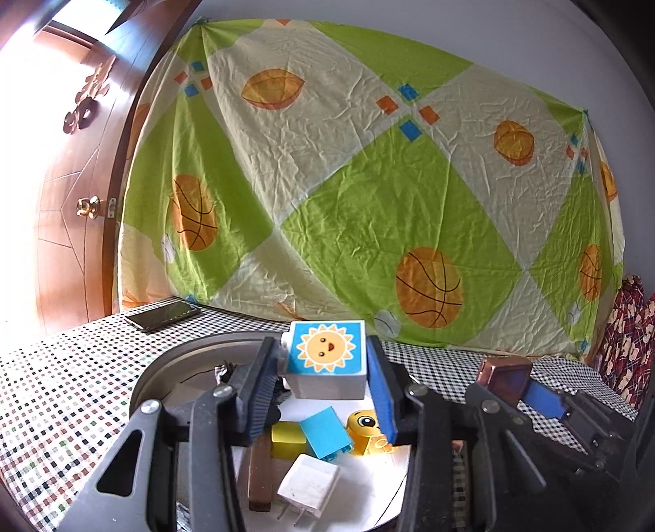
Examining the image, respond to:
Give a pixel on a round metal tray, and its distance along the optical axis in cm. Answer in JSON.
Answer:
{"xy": [184, 358], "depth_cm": 22.9}

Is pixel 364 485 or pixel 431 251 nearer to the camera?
pixel 364 485

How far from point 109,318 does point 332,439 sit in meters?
0.44

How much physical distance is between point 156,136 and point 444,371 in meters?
0.82

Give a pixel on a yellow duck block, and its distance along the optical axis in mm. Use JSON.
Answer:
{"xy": [366, 430], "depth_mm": 192}

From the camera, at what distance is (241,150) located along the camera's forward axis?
453mm

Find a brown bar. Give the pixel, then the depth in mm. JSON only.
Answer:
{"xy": [259, 475], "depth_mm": 135}

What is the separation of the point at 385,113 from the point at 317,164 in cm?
18.0

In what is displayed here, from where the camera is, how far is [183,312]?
44.9 cm

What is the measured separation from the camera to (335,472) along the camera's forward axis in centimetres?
15.0

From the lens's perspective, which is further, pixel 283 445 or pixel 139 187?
pixel 139 187

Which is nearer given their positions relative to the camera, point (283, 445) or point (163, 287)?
point (283, 445)

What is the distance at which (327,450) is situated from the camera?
0.17m

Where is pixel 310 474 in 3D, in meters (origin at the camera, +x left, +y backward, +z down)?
(0.008, -0.146, 0.145)

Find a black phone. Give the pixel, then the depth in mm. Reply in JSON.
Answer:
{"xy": [162, 315], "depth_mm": 413}

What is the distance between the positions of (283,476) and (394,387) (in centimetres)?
14.8

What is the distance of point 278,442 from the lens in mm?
172

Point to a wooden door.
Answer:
(70,205)

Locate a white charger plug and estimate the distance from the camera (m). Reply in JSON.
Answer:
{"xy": [308, 484], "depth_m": 0.135}

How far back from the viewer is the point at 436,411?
6.4cm

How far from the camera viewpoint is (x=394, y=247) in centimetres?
45.1

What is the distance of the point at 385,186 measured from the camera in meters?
0.43

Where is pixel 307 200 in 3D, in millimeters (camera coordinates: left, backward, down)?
(24, -453, -148)
